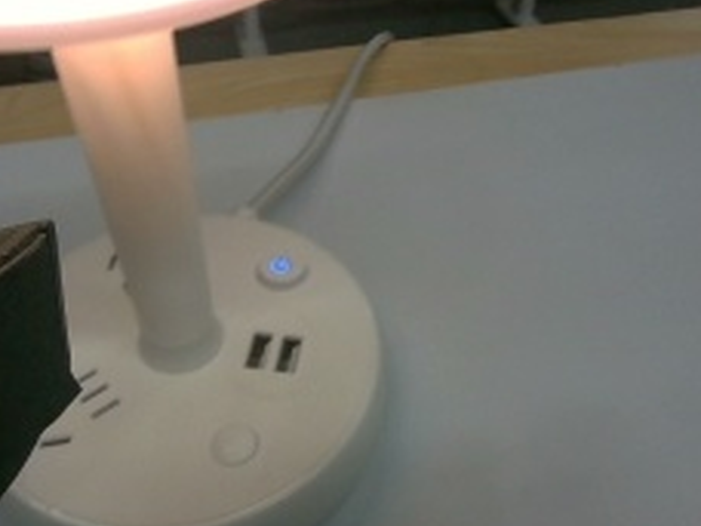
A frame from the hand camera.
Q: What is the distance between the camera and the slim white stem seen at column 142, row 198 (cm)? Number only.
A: 14.5
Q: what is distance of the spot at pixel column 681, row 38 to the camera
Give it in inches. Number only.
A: 17.3
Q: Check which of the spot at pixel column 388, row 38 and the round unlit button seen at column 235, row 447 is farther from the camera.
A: spot at pixel column 388, row 38
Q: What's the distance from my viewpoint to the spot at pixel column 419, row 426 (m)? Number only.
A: 0.212
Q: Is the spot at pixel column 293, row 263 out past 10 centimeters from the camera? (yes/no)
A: yes
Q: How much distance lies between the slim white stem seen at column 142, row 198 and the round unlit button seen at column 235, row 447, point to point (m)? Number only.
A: 0.068
